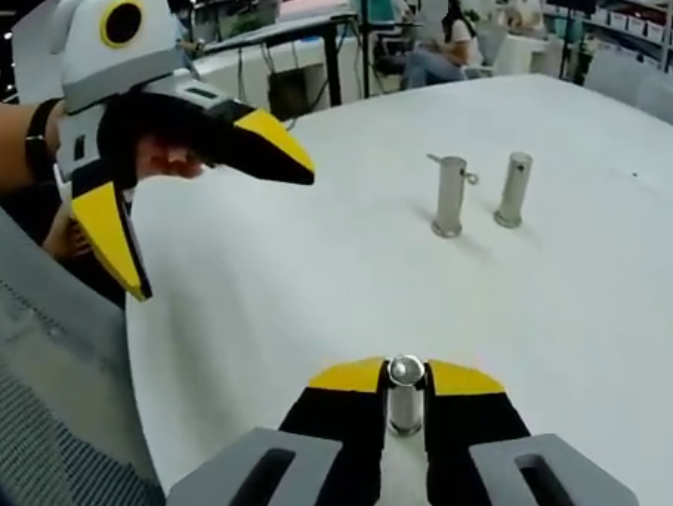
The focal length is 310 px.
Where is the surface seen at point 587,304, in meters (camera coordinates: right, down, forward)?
(0.175, 0.042, 0.169)

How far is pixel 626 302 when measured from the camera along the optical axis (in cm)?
15.7

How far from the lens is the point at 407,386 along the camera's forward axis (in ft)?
0.34

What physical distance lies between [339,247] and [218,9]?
5.79 metres

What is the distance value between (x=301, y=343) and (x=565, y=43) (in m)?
4.28

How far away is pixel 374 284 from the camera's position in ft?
0.72

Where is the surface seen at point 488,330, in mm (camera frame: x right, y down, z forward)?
(93, 51, 176)

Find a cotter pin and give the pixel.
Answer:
(435, 159)

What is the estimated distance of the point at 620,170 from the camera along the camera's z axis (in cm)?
28.7

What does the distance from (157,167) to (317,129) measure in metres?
0.32

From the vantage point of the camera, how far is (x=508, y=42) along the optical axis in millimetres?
2403

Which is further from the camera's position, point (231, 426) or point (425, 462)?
point (231, 426)

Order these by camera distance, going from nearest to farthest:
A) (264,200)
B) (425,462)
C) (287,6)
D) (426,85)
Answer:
(425,462) < (264,200) < (287,6) < (426,85)

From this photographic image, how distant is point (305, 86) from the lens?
213.2 centimetres

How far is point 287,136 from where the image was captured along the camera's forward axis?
13.6 cm

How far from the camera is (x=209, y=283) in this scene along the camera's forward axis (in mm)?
244

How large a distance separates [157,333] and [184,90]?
0.17m

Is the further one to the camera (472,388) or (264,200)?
(264,200)

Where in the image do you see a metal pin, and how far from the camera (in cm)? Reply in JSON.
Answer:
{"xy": [406, 400], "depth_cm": 11.3}
